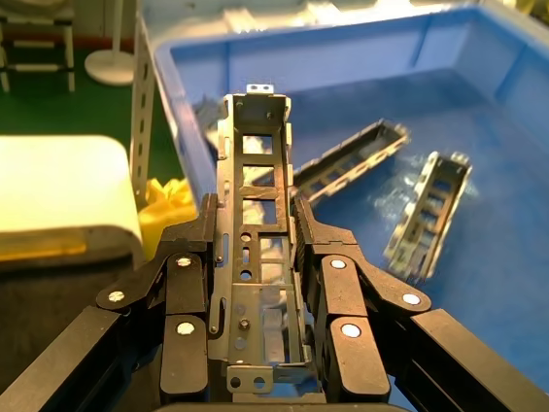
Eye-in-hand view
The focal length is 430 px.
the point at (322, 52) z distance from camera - 418 millimeters.
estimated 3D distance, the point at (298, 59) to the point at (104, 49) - 2390 millimeters.
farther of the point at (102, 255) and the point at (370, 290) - The point at (102, 255).
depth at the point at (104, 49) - 2420 millimeters.
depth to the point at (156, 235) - 655 millimeters.
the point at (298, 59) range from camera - 415 millimeters.
